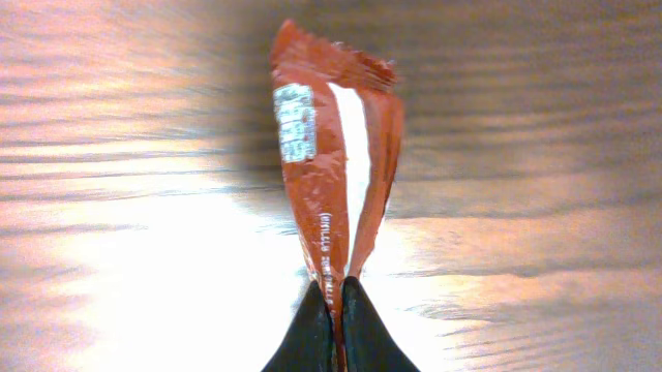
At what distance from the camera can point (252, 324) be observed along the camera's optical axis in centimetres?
13.3

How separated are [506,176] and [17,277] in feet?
0.61

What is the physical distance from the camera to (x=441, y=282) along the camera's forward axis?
136 millimetres

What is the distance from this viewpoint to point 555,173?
131mm

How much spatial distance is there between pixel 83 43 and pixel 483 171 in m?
0.15

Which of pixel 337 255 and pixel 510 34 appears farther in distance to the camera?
pixel 510 34

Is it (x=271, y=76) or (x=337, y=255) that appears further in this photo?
(x=271, y=76)

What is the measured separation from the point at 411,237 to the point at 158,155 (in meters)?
0.10

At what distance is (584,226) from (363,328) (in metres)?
0.12

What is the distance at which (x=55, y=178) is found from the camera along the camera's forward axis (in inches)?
4.56

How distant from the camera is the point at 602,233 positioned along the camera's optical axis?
5.42 inches

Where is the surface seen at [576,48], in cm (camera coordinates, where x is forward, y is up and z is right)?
(12.1, 5.0, 9.1)

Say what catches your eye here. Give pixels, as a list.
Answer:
- red packet (333, 177)

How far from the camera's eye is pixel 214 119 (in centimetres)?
11.6

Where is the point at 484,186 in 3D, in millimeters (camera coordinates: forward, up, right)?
(129, -1, 61)

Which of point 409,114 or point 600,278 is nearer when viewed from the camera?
point 409,114

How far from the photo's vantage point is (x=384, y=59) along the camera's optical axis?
0.383 ft

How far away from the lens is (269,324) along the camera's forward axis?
0.13 m
